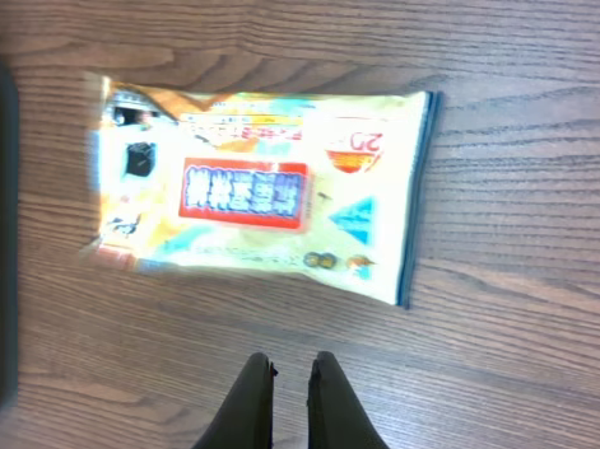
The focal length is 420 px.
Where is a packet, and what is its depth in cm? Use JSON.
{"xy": [261, 182], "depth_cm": 27.0}
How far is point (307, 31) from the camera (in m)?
0.269
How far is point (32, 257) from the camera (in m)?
0.355
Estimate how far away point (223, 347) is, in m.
0.329
